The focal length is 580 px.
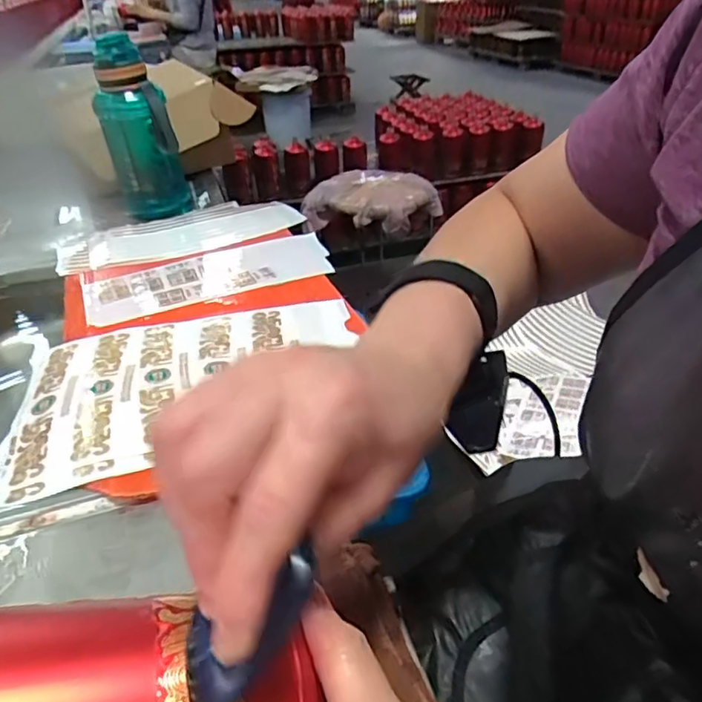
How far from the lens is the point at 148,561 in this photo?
35.5 centimetres

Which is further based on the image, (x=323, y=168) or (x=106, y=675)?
(x=323, y=168)

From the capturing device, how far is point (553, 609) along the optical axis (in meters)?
0.313

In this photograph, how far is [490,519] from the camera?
1.295 feet

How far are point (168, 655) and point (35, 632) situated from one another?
50mm

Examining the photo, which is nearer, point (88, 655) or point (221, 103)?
point (88, 655)

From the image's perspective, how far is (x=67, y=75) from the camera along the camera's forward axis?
4.075ft

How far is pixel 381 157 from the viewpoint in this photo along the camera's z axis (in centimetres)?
208.9

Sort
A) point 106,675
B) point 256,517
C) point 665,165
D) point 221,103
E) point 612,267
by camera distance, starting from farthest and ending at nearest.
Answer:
1. point 221,103
2. point 612,267
3. point 665,165
4. point 106,675
5. point 256,517

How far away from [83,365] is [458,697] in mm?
401

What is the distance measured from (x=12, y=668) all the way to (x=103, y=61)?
74.3 centimetres

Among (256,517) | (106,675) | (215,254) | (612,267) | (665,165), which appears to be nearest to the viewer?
(256,517)

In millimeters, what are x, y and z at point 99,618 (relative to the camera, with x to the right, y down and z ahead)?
(-92, 98, 211)

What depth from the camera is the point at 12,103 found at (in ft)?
3.897

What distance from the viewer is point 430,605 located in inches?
16.52

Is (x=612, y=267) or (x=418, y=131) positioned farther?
(x=418, y=131)

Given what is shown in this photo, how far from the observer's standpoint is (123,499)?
1.288ft

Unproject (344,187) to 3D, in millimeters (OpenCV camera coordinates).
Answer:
(-18, -463, 1633)

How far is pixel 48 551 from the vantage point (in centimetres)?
36.3

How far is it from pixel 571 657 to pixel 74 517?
316 mm

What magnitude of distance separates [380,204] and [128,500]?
1261 millimetres

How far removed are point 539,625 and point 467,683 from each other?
94 millimetres

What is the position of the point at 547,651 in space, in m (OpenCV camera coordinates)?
(0.109, 0.168, 0.321)
